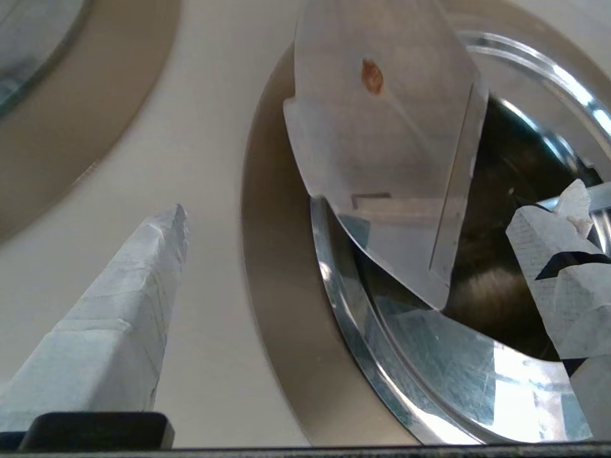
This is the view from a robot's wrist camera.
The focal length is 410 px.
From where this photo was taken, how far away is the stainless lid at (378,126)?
Approximately 194mm

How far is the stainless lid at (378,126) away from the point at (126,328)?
Approximately 151mm

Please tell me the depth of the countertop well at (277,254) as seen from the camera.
Approximately 171mm

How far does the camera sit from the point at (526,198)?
Approximately 226mm

